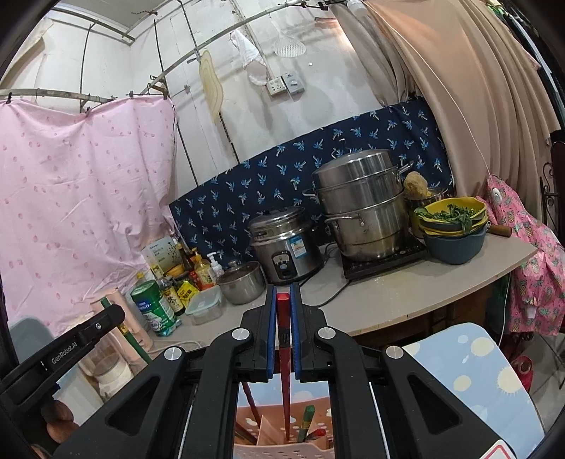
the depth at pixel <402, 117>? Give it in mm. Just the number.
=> 754
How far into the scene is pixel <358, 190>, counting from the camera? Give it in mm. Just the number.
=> 572
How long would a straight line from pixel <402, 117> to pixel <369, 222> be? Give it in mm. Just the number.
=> 582
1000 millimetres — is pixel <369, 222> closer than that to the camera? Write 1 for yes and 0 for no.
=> 1
